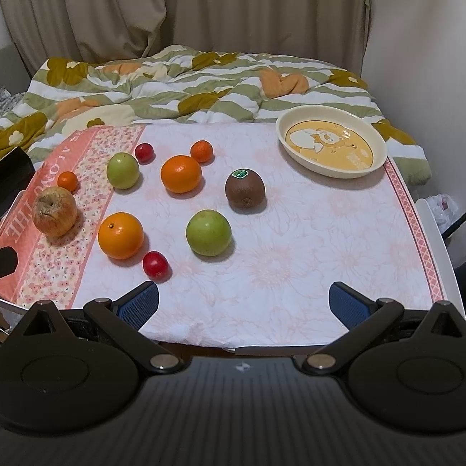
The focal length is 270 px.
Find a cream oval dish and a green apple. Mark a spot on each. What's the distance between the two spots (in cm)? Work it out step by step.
Cream oval dish: at (330, 141), depth ≈ 45.5 cm
Green apple: at (209, 232), depth ≈ 29.4 cm
Gap across the image ≈ 25.4 cm
Depth gap = 45.5 - 29.4 = 16.1 cm
Straight-line distance = sqrt(gap across the image^2 + depth gap^2) = sqrt(25.4^2 + 16.1^2) = 30.1 cm
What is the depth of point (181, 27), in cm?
118.1
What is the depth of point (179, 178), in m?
0.358
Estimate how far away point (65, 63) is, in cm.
90.4
